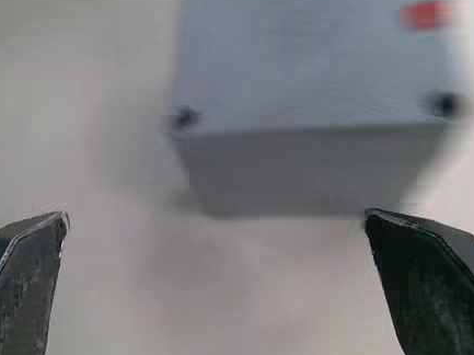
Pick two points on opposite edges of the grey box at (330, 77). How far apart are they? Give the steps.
Physical size ≈ 6.9 cm
Endpoints: (175, 77), (455, 77)
Size in pixels = 455 − 175 = 280 px
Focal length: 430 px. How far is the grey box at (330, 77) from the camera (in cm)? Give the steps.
Distance = focal length × physical size / size in pixels = 430 × 6.9 / 280 = 10.6 cm
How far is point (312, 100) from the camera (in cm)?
10.5
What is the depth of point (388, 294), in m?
0.091
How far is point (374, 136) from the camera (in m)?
0.103
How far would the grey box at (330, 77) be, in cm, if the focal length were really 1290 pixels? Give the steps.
Distance = focal length × physical size / size in pixels = 1290 × 6.9 / 280 = 31.8 cm
